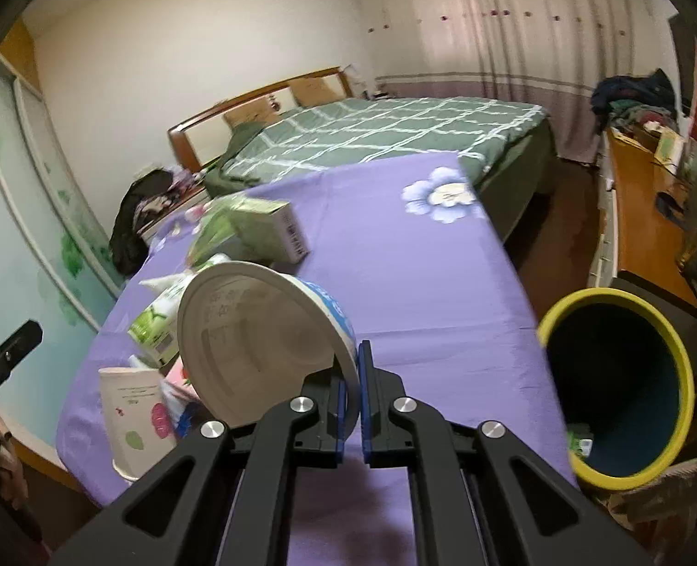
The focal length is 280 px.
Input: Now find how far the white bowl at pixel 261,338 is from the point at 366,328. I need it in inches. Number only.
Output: 4.4
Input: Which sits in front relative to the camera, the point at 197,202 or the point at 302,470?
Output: point at 302,470
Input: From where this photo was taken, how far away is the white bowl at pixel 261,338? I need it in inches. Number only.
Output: 5.7
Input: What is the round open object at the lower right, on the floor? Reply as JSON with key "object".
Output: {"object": "trash bin"}
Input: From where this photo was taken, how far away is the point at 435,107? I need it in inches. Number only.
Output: 63.7
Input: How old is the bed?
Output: I can't tell the bed's age from this photo.
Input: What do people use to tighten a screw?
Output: A screwdriver
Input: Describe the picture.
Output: A black two-fingered gripper holds a white bowl over a table with a purple flowered cloth, in a bedroom with a green-covered bed, curtains and a bin with a yellow rim.
